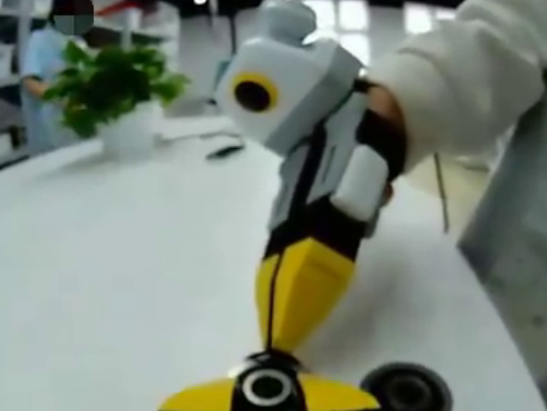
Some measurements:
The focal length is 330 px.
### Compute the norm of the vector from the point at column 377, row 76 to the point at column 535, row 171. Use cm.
16.8 cm

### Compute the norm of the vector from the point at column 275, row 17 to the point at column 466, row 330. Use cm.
21.7 cm

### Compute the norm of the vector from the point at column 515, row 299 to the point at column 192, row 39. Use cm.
554.5 cm

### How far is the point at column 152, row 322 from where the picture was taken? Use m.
0.182 m

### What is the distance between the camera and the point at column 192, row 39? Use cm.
475.0 cm

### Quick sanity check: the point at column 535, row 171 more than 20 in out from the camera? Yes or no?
no

